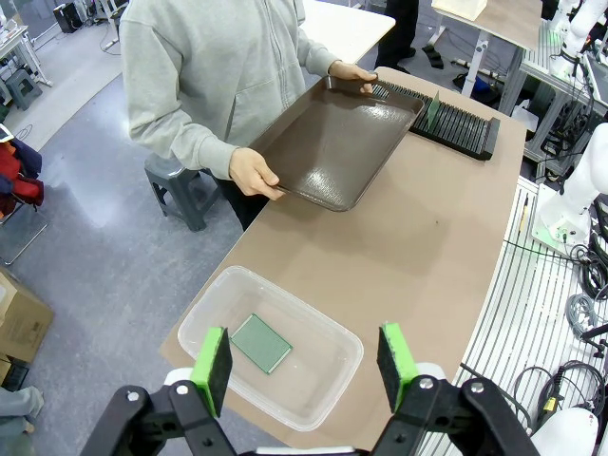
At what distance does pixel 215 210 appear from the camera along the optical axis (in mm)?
1958

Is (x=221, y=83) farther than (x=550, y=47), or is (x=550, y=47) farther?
(x=550, y=47)

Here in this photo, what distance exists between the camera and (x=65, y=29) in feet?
12.248

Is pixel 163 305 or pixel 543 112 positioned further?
pixel 543 112

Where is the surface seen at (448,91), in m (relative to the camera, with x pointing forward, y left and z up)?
(1.079, -0.515, 0.499)

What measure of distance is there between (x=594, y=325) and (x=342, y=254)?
2.768ft

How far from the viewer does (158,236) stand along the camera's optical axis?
1.891 meters

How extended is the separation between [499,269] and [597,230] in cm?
49.7

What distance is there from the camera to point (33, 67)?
2948mm

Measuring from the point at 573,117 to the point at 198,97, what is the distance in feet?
8.112

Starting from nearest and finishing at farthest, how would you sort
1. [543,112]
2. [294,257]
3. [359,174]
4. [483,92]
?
[359,174], [294,257], [543,112], [483,92]

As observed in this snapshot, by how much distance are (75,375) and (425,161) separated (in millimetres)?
1958

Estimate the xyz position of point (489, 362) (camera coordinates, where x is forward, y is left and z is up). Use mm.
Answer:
(771, -491, -346)

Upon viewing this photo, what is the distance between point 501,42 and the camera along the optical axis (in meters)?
2.872

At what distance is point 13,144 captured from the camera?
70.12 inches

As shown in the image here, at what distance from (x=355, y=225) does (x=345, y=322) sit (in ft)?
0.806

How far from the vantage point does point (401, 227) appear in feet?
2.720

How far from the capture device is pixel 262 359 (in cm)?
68.7

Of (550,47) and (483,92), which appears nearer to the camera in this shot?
(550,47)

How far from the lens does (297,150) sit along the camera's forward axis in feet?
2.448

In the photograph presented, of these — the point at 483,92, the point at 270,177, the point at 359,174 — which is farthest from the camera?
the point at 483,92

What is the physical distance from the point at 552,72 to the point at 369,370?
1864 millimetres

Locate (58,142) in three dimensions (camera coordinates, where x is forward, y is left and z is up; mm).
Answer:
(2432, 2201, 802)
